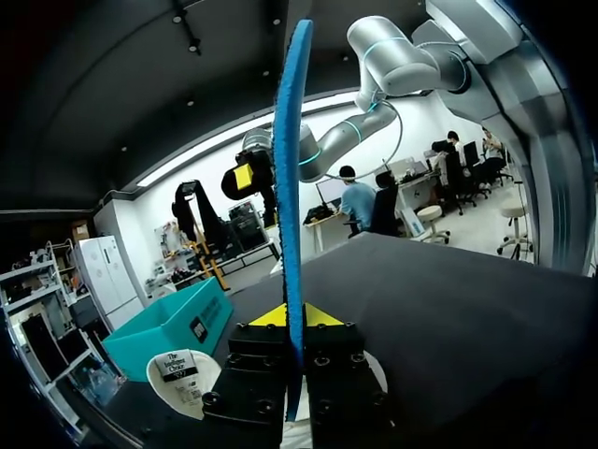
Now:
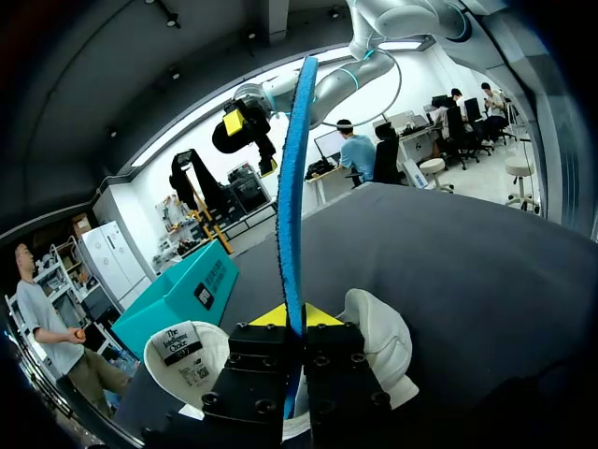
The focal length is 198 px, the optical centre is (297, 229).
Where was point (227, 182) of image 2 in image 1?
[228, 218]
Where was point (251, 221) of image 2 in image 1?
[248, 259]
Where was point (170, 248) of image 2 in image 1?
[164, 274]
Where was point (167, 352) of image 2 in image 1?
[167, 371]
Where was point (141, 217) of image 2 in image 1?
[139, 238]
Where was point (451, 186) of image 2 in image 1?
[448, 232]
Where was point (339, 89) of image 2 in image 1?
[343, 142]
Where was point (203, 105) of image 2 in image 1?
[213, 137]
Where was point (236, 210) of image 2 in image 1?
[234, 248]
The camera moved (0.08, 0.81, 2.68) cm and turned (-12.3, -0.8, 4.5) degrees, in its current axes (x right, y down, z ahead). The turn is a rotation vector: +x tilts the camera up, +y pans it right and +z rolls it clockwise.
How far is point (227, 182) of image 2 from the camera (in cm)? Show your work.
Same point in image 1: (228, 218)
Lens distortion: small
Corrected for the turn = (228, 218) rotated by (12.3, 0.8, -4.5) degrees = (227, 180)
Shift in y = 180 - 182 = -2 px, too small to triangulate
Depth by eye ≈ 287.0 cm
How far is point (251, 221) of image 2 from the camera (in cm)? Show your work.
Same point in image 1: (248, 259)
Lens distortion: small
Corrected for the turn = (248, 259) rotated by (12.3, 0.8, -4.5) degrees = (252, 220)
Shift in x = 252 - 251 = 1 px, too small to triangulate
Depth by eye ≈ 306.0 cm
